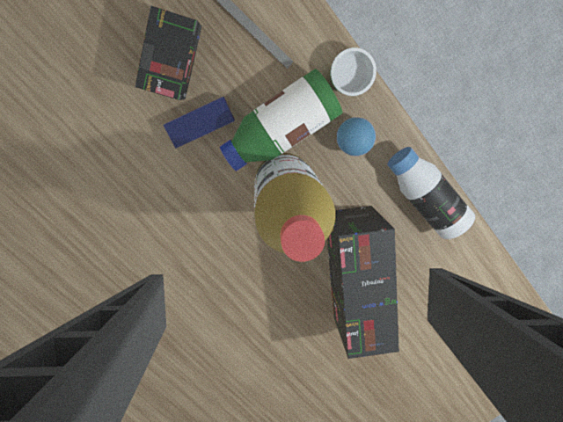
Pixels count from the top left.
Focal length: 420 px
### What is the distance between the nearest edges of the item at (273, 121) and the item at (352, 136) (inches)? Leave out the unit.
0.4

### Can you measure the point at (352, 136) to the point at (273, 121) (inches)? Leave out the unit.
3.2

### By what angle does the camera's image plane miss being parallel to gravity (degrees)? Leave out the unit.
73

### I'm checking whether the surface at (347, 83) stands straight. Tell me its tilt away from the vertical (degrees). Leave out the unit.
90

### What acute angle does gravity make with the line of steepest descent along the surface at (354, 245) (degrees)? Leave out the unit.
90

